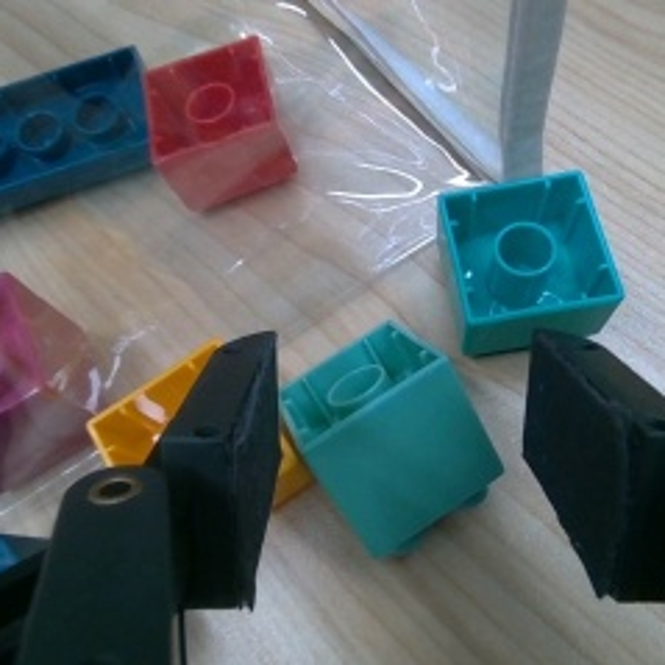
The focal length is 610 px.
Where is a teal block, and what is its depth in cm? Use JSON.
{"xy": [379, 415], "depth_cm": 10.8}
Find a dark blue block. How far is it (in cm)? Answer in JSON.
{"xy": [40, 137], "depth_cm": 16.6}
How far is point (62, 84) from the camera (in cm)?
16.7
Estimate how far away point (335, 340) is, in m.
0.146
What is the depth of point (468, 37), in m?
0.177
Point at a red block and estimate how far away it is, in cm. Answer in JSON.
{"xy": [215, 137], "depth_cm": 14.9}
